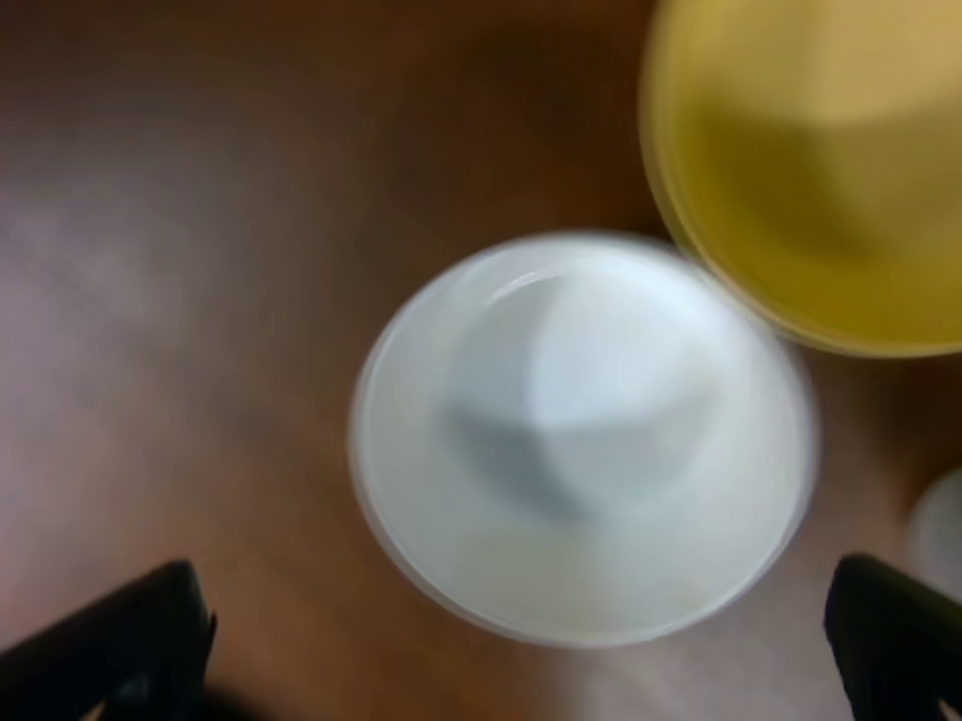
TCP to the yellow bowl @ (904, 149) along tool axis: 11.5 cm.
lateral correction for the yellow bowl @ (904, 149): Right.
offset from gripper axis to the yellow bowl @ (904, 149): Right: 10.5 cm, then up: 4.7 cm.
